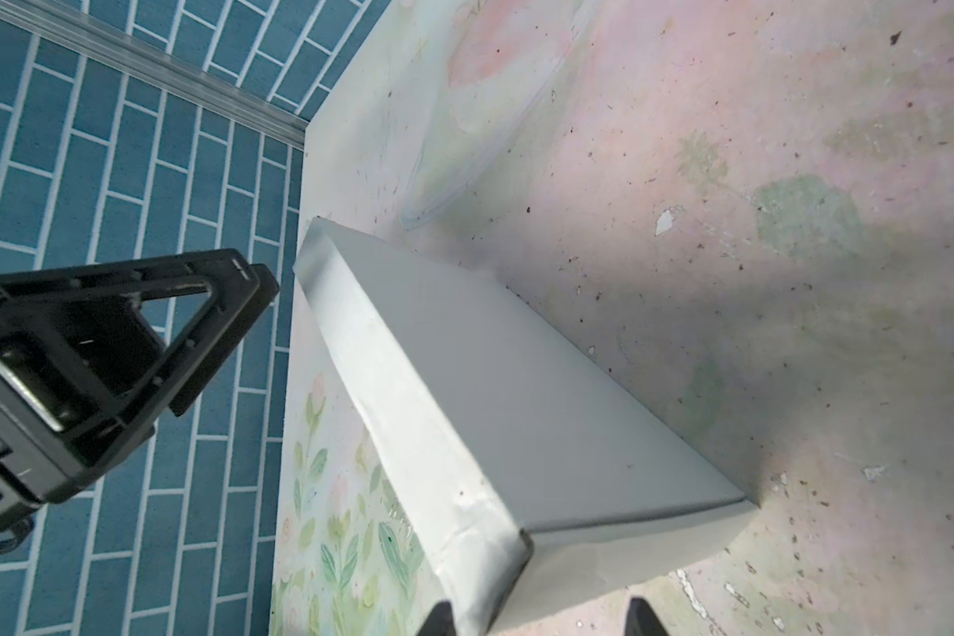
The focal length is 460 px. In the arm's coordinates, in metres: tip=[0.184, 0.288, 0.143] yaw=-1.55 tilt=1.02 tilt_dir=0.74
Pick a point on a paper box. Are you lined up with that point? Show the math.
Paper box: pixel (646, 512)
Spot straight below the gripper: (772, 549)
Offset right in the picture ~ -0.004 m
Offset up in the picture ~ 0.017 m
Picture right, in the arm's axes = (cos(yaw), sin(yaw)) = (cos(-1.55), sin(-1.55)) = (0.021, -1.000)
Picture up, in the arm's axes = (-sin(yaw), cos(yaw)) = (1.000, 0.021)
Move = offset right * picture right + offset up * picture up = -0.004 * (0.021, -1.000) + 0.017 * (1.000, 0.021) = (0.017, 0.004) m
Goal = tip + move = (0.184, 0.288) + (0.017, 0.004) = (0.201, 0.292) m
Distance to move = sqrt(0.017**2 + 0.004**2) = 0.017 m
Lined up (within 0.02 m)? 0.017 < 0.02, so yes
